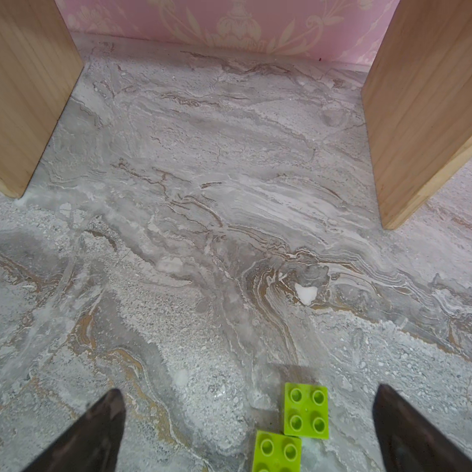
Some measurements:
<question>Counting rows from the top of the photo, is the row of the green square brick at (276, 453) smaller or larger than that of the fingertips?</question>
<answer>Larger.</answer>
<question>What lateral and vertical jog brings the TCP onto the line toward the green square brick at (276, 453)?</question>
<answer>Right 1.8 centimetres and down 11.9 centimetres.</answer>
